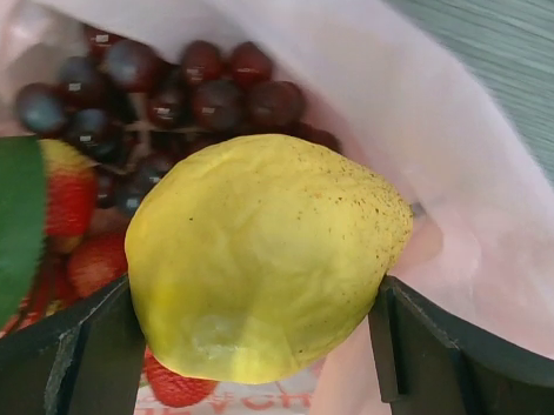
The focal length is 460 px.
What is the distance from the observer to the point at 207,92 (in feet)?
0.596

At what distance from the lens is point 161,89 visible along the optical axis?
0.623ft

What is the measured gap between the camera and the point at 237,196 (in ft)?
0.391

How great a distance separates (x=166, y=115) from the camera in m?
0.191

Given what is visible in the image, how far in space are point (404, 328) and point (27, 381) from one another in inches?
3.48

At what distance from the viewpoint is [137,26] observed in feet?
0.581

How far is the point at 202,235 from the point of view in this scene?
0.379 ft

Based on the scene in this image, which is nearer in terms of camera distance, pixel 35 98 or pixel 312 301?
pixel 312 301

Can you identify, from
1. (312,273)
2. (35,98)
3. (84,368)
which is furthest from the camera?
(35,98)

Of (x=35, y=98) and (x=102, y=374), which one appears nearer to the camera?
(x=102, y=374)

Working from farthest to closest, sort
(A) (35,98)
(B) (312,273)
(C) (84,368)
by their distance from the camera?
(A) (35,98) → (B) (312,273) → (C) (84,368)

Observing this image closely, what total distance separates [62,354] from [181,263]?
0.037 meters

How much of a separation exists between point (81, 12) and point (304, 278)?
12.6 cm

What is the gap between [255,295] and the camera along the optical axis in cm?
11.3

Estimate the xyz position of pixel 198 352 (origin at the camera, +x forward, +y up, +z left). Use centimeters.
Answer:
(11.4, -3.6, 2.0)

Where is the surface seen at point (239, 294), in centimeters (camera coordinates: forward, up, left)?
(11.3, -2.2, 0.9)

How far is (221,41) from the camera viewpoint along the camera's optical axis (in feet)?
0.626

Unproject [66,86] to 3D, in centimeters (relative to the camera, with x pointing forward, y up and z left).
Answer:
(19.0, 5.0, 8.6)

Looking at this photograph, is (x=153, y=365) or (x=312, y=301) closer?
(x=312, y=301)

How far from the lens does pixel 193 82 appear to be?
186 mm

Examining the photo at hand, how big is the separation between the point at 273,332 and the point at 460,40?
18.1 centimetres

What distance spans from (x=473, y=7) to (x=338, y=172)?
14.4 cm
